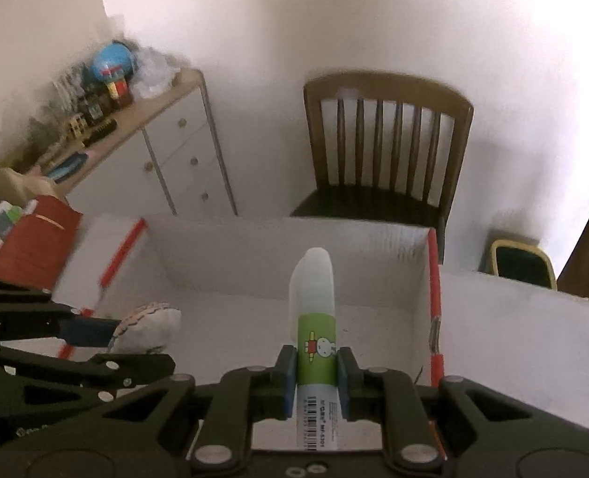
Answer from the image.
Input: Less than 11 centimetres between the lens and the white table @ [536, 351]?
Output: Nope.
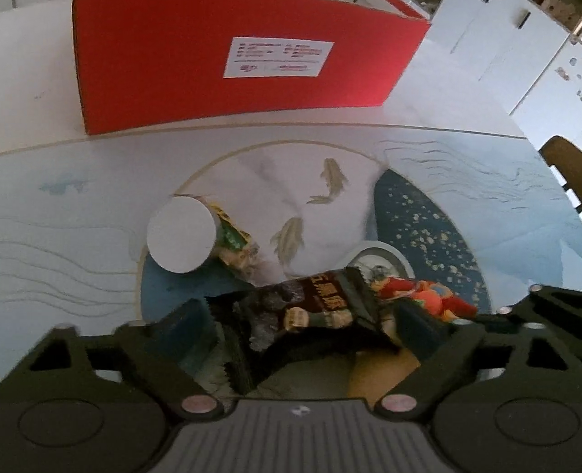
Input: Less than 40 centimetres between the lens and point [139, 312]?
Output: Yep.
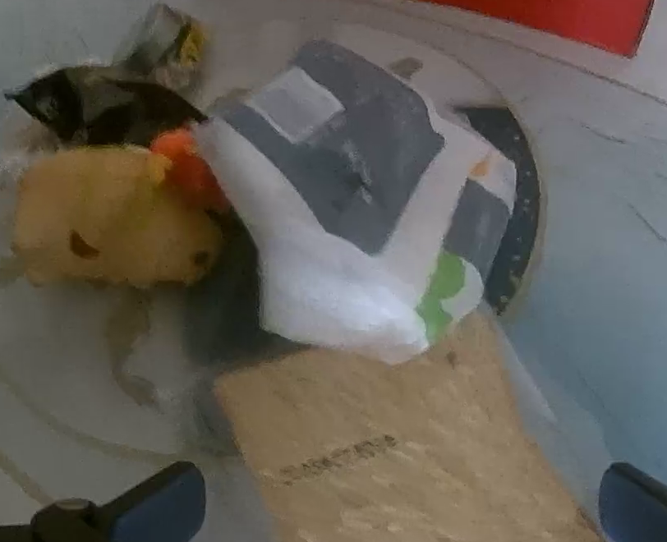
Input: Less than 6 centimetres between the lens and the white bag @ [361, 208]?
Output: Nope.
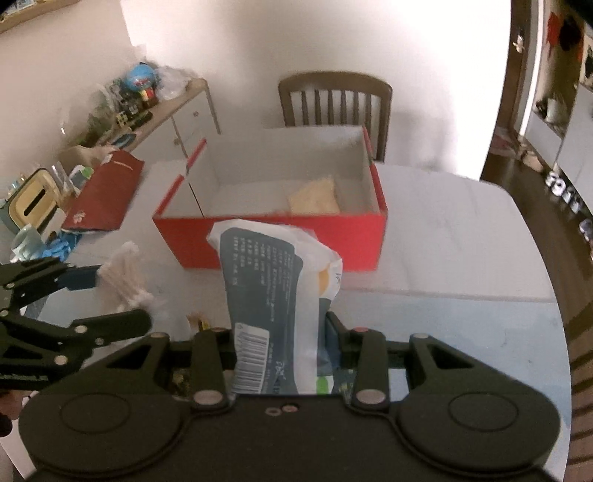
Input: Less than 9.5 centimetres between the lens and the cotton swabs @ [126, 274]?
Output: Nope.
